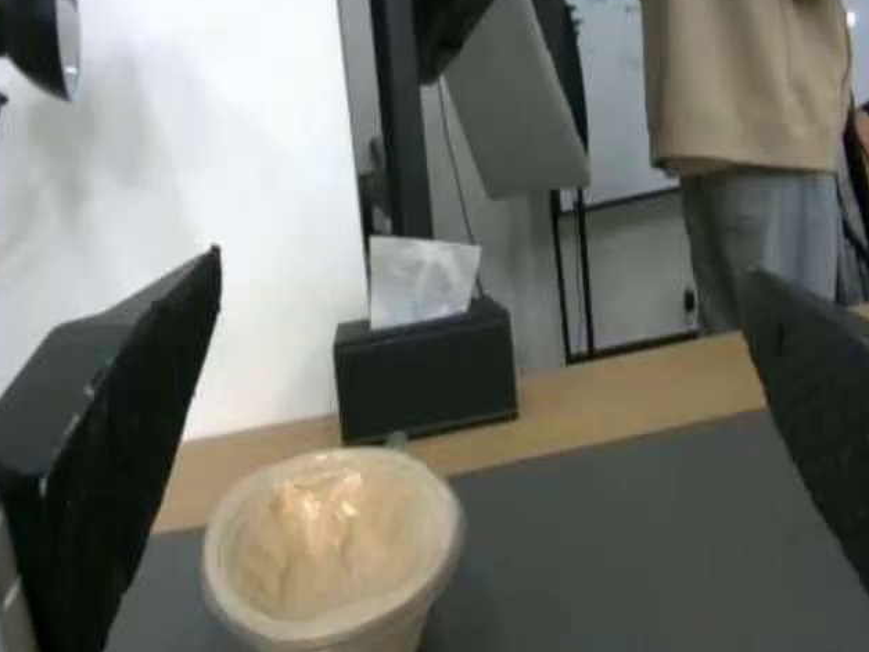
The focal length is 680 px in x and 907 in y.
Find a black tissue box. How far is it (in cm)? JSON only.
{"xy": [428, 378], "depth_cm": 74.7}
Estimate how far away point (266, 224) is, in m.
0.892
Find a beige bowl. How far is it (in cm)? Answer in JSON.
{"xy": [331, 548], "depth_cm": 47.5}
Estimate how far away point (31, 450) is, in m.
0.080
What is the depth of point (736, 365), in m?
0.813
